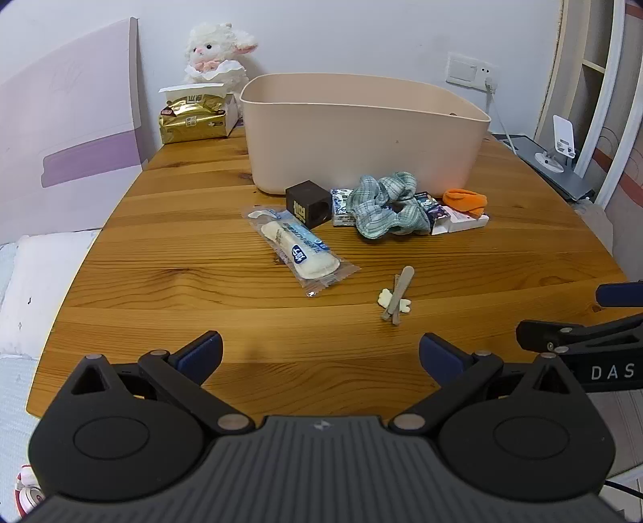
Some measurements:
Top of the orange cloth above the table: 41 mm
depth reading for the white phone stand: 536 mm
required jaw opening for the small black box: 46 mm
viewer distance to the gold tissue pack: 459 mm
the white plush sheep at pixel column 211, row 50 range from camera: 462 mm
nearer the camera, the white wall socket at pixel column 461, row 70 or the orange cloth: the orange cloth
